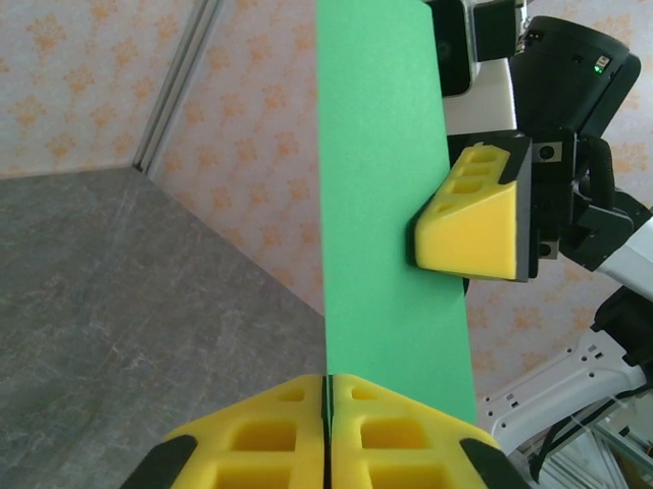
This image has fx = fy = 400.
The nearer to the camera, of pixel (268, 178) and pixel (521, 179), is pixel (521, 179).
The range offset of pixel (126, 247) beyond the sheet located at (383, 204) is 51.0 cm.
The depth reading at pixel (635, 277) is 32.9 cm.
